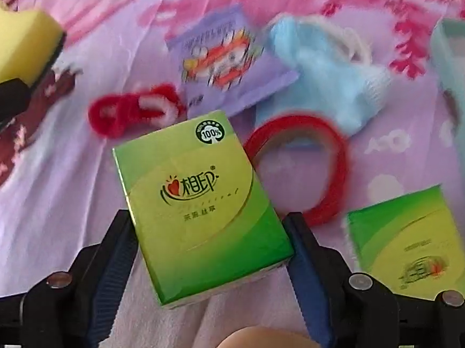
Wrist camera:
To avoid crossing, the arm entering from the image's right edge should take which object, the green tissue pack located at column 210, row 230 or the yellow sponge? Format: JSON
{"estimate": "the green tissue pack"}
Suppose someone rolled the green tissue pack directly at the yellow sponge. Would it head toward the left or right of the photo? Format: JSON
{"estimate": "left"}
To stretch a string straight from the camera to one object, which needs the shorter string, the yellow sponge or the green tissue pack? Format: JSON
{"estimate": "the green tissue pack"}
Suppose the yellow sponge and the green tissue pack were aligned directly in front of the lens, one behind the other. Which would be hidden, the green tissue pack or the yellow sponge? Format: JSON
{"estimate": "the yellow sponge"}
